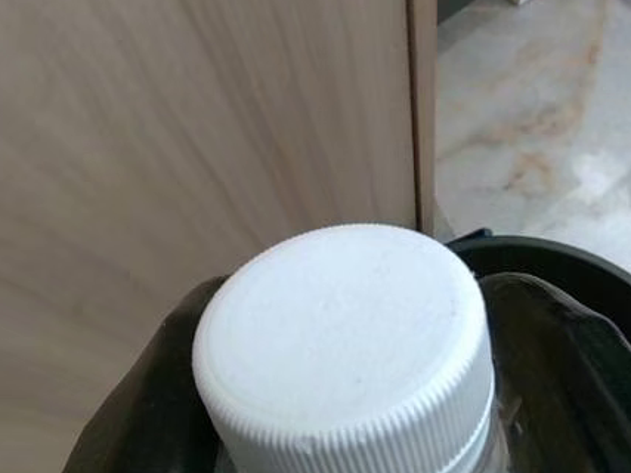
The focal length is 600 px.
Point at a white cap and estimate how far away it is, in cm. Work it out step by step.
Pixel: (343, 370)
Edge pixels: (224, 444), (483, 314)
Size in the image = √((483 − 224)² + (444 − 314)²) = 290 px
Real size ≈ 3.0 cm
Depth = focal length × real size ÷ size in the image = 600 × 3.0 ÷ 290 = 6.2 cm
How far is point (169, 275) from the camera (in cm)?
42.3
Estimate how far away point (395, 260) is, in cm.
7.1
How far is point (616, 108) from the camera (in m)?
0.821
